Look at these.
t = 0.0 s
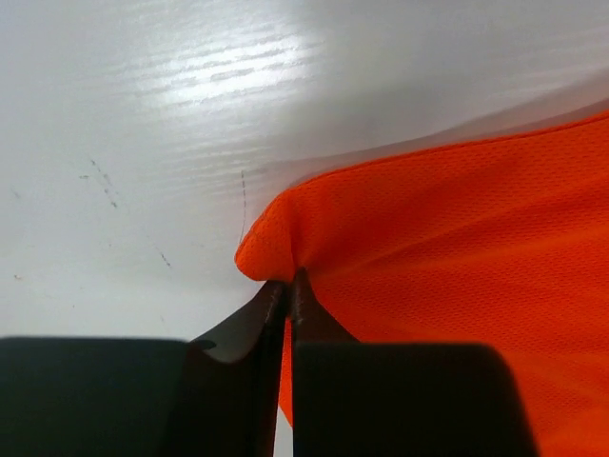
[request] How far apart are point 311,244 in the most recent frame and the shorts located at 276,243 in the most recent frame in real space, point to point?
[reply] 1.3cm.
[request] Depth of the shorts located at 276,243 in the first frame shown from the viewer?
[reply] 13.8cm.
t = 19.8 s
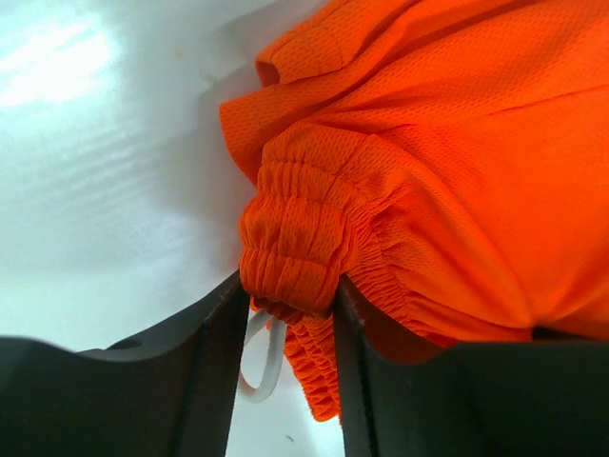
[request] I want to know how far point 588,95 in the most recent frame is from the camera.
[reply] 15.2cm.
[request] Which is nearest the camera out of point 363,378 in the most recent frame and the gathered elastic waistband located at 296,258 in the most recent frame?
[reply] Point 363,378 in the most recent frame.
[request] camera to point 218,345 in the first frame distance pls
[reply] 7.4cm.
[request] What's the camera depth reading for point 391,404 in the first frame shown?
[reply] 3.1cm.
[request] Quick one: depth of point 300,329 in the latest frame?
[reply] 14.8cm.
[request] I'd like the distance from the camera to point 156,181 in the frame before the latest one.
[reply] 14.1cm.
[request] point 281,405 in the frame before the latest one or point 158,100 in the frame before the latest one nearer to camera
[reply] Point 281,405 in the frame before the latest one.
